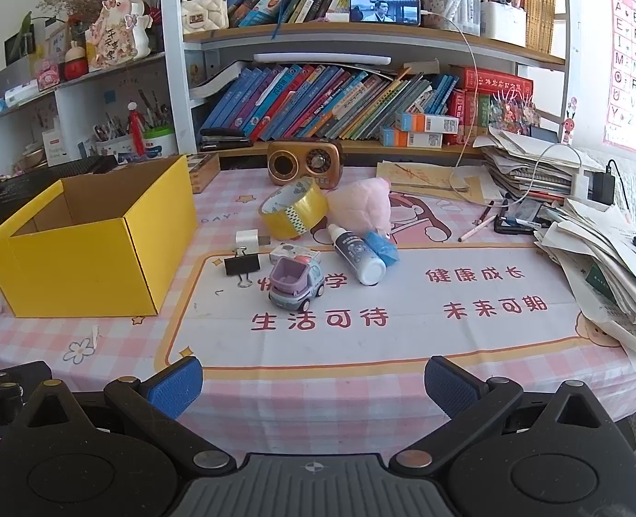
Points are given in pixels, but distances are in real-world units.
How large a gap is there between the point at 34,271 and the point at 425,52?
0.944 m

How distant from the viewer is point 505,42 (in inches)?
22.72

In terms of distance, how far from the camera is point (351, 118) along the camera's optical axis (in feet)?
2.555

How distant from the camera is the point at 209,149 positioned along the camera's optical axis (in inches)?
29.89

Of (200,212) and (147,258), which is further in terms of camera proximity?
(200,212)

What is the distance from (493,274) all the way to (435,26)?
55.6cm

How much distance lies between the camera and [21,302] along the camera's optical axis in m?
0.311

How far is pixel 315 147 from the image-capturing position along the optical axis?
0.587 metres

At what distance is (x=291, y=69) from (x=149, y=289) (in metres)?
0.626

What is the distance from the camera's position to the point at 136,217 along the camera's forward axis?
29.7cm

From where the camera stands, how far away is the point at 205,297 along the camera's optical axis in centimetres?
36.5

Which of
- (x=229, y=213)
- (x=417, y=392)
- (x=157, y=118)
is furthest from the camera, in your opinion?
(x=157, y=118)

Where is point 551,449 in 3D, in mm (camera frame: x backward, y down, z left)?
(-47, 35, -45)

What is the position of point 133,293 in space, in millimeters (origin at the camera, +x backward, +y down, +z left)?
(-317, 34, 190)

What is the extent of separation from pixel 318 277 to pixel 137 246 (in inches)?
7.24

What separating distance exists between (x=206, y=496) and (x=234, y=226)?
1.593ft

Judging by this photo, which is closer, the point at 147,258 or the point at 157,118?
the point at 147,258

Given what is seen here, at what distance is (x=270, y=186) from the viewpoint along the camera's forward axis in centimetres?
64.4

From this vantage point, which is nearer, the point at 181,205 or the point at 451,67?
the point at 181,205

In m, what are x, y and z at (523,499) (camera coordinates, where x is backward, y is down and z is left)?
(-0.037, 0.037, -0.033)

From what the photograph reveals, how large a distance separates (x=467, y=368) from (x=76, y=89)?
1140mm

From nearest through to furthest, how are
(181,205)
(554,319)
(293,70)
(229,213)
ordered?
(554,319) → (181,205) → (229,213) → (293,70)

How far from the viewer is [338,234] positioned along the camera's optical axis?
430 mm
